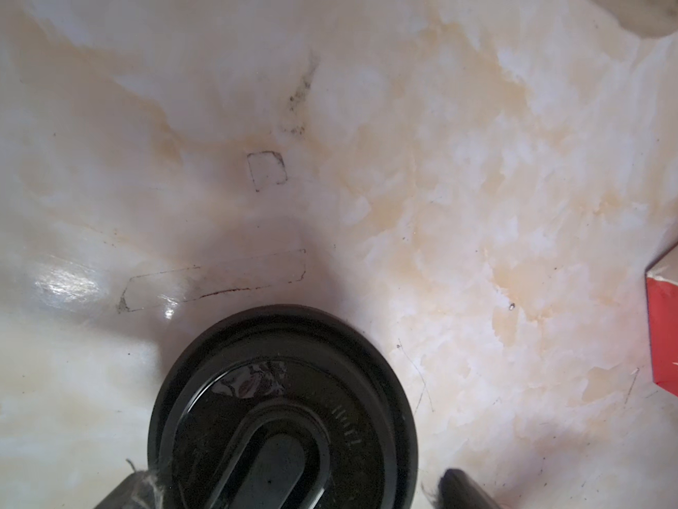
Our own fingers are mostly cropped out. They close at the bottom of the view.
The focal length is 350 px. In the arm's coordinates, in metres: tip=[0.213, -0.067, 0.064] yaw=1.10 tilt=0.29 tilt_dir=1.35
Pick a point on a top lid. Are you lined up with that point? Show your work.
Top lid: at (283, 446)
Going straight down, the gripper lands at: (285, 483)
Error right in the image ≈ 0.001 m
Error up in the image ≈ 0.009 m
Image right, in the arm's axes = (cos(yaw), sin(yaw)) = (cos(1.10), sin(1.10)) = (0.454, 0.891)
Image up, in the arm's axes = (-sin(yaw), cos(yaw)) = (-0.891, 0.454)
Move = error right × image right + error up × image up = 0.001 × (0.454, 0.891) + 0.009 × (-0.891, 0.454) = (-0.008, 0.005) m
New position = tip + move = (0.213, -0.067) + (-0.008, 0.005) = (0.205, -0.062) m
Distance to move = √((-0.008)² + 0.005²) = 0.009 m
Lined up (within 0.02 m)? 0.009 < 0.02, so yes
